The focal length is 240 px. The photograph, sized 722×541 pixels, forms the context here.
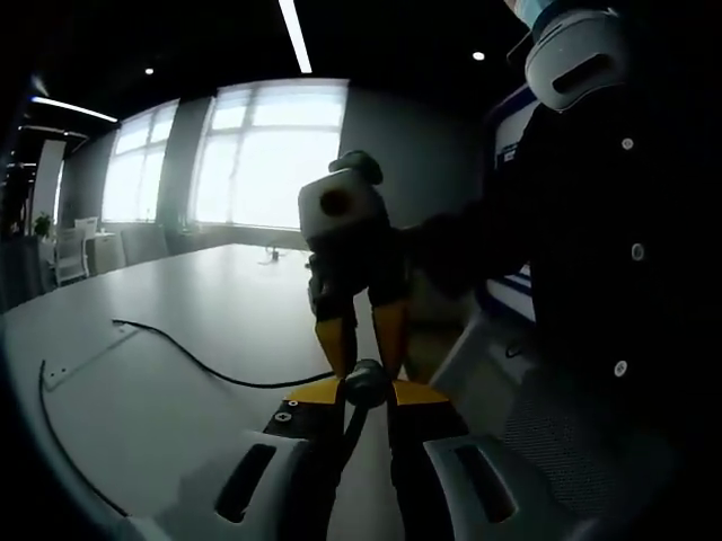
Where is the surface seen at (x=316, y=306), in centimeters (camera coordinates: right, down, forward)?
(-3.7, 2.6, 17.8)

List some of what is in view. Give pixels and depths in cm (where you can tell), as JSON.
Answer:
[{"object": "gland", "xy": [368, 383], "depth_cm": 11.2}, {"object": "black cable", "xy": [349, 441]}]

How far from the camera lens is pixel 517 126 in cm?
160.5

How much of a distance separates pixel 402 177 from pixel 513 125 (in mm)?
1302

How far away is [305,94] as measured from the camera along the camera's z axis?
2061 millimetres

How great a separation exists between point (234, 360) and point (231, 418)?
146 millimetres

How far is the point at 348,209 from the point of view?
0.635 ft

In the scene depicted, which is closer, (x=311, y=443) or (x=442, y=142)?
(x=311, y=443)

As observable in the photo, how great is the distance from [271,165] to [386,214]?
8.201ft

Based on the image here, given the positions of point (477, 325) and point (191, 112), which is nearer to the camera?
point (477, 325)

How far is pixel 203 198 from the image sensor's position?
7.442ft

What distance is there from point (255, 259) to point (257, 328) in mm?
932

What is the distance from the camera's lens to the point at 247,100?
204.7cm

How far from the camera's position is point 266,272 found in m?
1.053

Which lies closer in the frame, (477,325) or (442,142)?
(477,325)

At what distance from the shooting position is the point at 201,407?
8.92 inches

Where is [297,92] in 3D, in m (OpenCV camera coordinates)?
(-0.760, -2.020, 2.055)

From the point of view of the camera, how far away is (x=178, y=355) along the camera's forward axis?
31.4 cm
